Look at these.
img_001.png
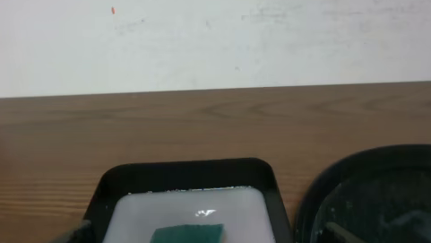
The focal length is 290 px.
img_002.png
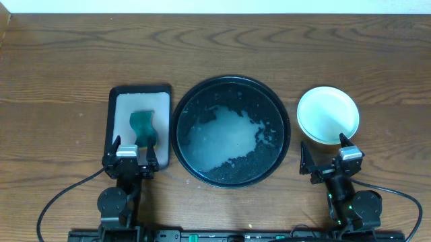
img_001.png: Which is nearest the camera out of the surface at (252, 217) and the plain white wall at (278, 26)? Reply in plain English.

The surface at (252, 217).

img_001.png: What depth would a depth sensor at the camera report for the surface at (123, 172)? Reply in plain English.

I'd say 0.330 m.

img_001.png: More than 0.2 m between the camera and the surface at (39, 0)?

Yes.

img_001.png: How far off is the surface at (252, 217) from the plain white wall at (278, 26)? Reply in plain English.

My estimate is 0.383 m.

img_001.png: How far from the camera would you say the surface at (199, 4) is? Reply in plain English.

It's roughly 0.538 m from the lens.

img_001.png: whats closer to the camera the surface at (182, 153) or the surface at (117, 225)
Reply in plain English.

The nearer one is the surface at (117, 225).

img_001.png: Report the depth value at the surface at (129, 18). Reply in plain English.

0.549 m.

